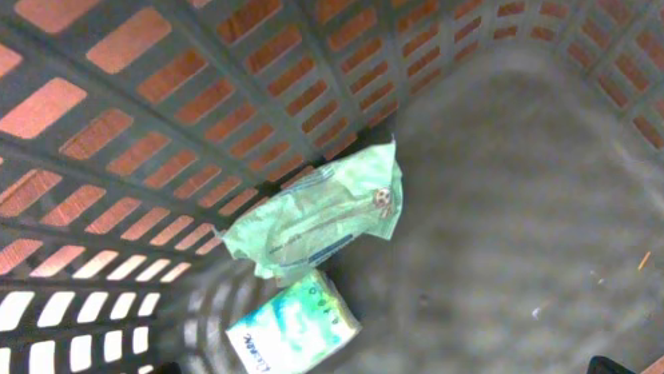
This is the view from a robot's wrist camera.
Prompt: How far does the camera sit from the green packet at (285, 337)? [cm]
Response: 27.7 cm

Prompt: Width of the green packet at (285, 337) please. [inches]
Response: 2.0 in

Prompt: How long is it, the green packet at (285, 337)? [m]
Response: 0.077 m

